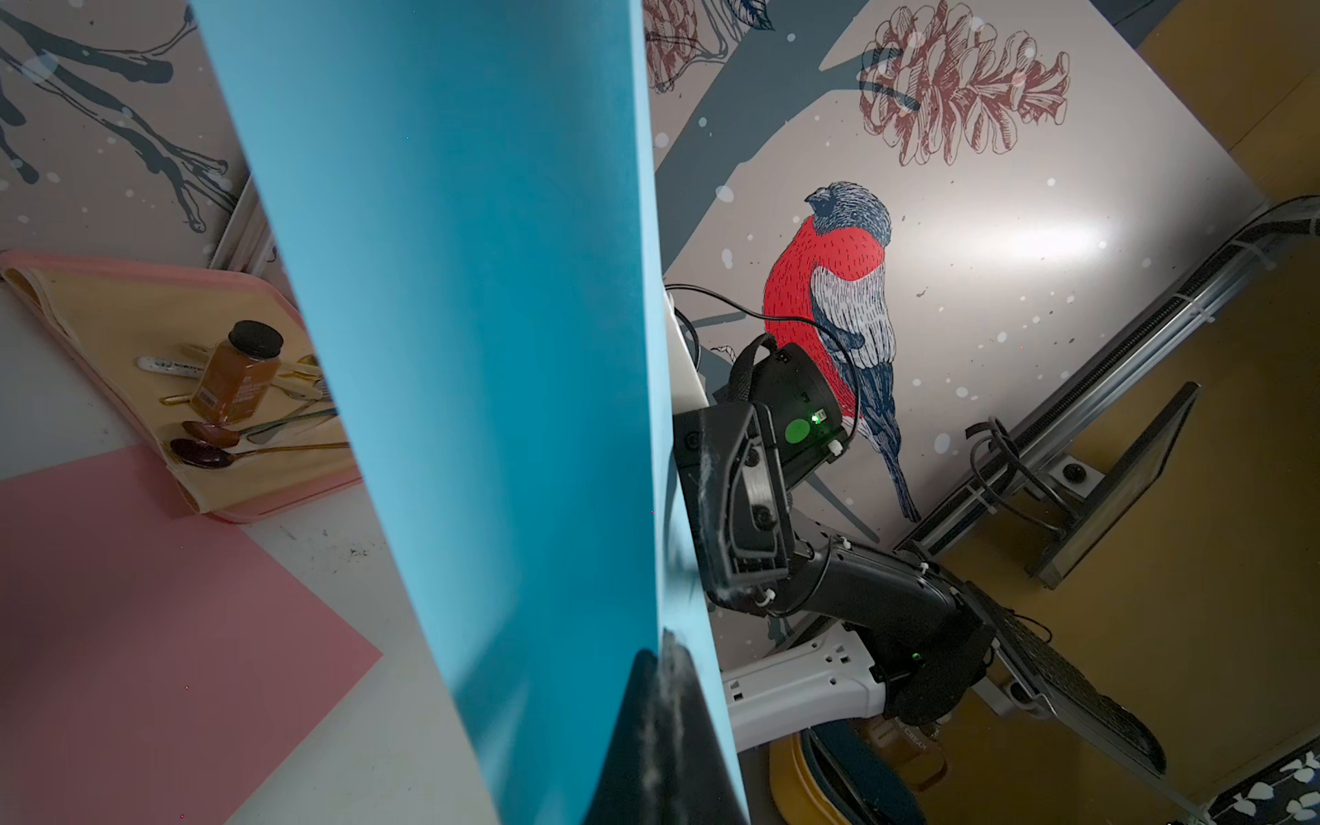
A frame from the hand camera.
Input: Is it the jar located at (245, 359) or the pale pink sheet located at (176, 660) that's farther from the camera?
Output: jar
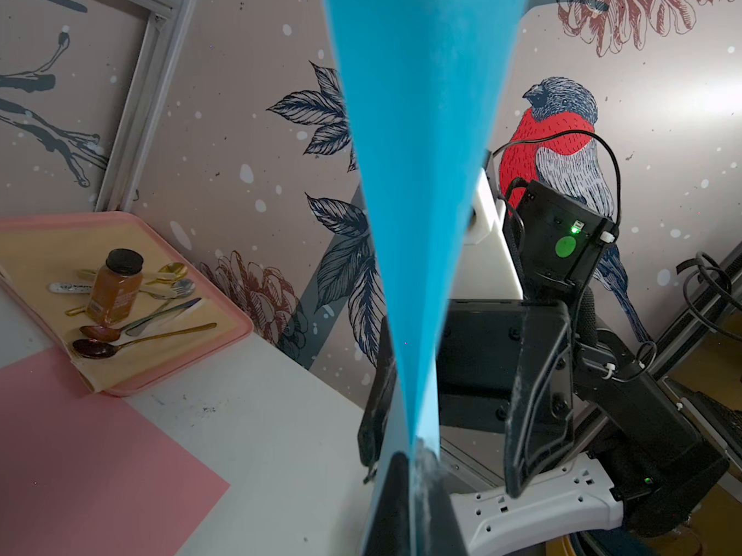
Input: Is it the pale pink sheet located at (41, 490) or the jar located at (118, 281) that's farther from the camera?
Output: jar
